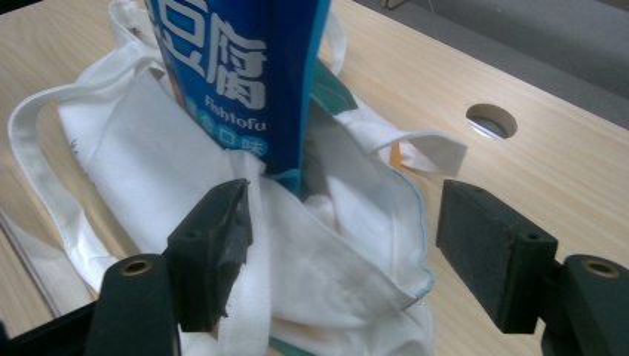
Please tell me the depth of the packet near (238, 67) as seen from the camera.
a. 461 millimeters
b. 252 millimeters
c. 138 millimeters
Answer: c. 138 millimeters
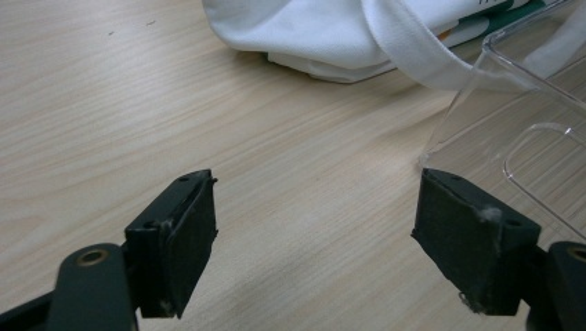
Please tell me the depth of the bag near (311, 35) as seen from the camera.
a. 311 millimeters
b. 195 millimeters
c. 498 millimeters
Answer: b. 195 millimeters
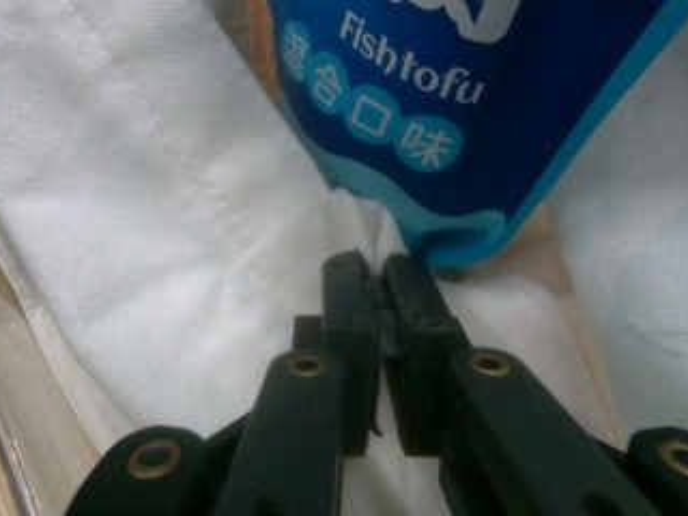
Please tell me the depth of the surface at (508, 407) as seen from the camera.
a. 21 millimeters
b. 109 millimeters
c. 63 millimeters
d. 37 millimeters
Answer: c. 63 millimeters
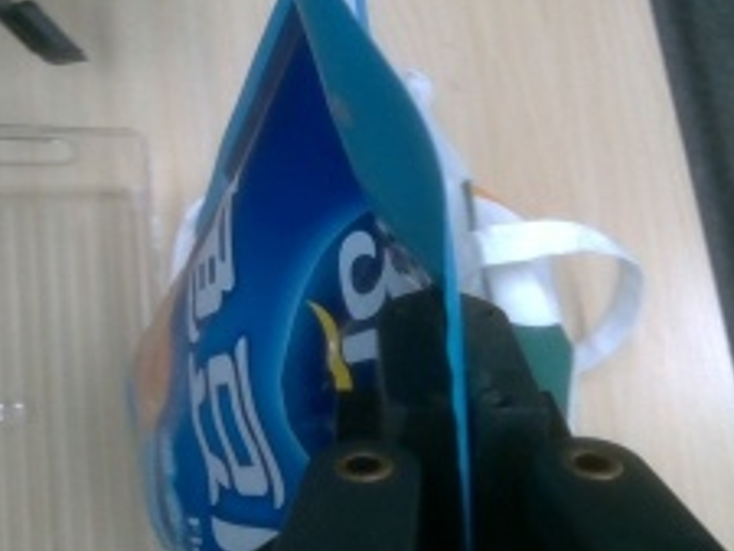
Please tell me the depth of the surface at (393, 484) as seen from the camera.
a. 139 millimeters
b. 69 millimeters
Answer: b. 69 millimeters
